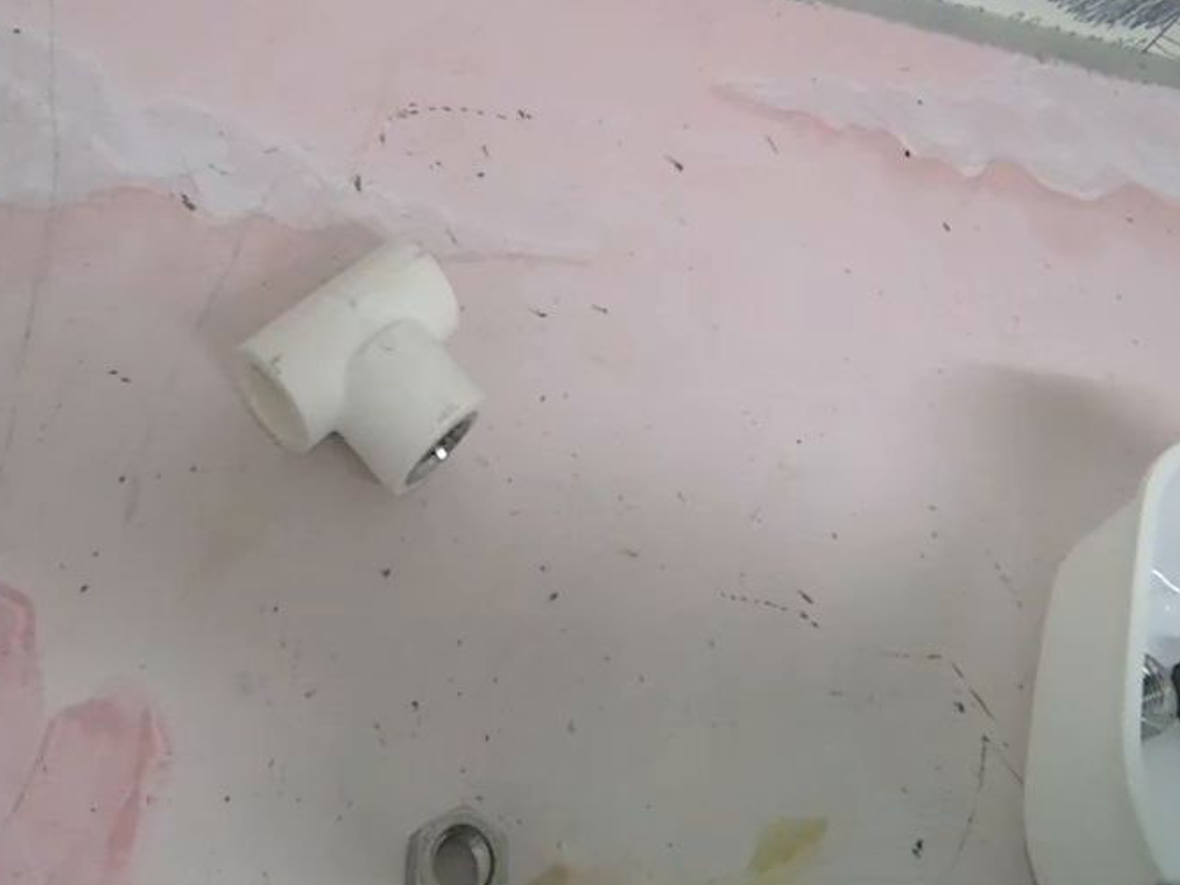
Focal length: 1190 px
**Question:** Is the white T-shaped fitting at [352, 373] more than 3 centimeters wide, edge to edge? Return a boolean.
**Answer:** True

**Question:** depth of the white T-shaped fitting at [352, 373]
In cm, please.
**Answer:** About 33.3 centimeters.

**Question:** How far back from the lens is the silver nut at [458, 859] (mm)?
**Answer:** About 301 millimeters.

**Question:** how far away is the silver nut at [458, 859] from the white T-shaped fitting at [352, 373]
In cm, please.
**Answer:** About 12.2 centimeters.

